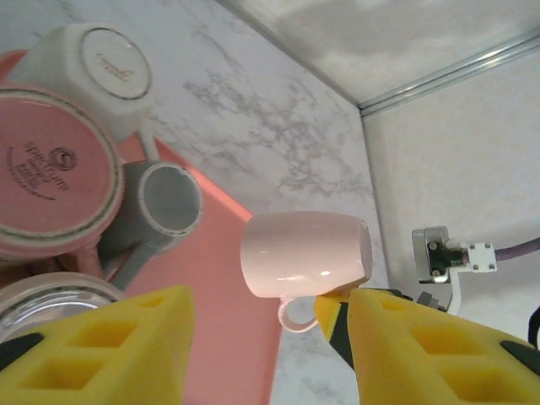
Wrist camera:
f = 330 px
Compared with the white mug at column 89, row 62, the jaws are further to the right in the image.
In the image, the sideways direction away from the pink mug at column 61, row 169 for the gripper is right.
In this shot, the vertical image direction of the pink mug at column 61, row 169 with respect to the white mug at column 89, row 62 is down.
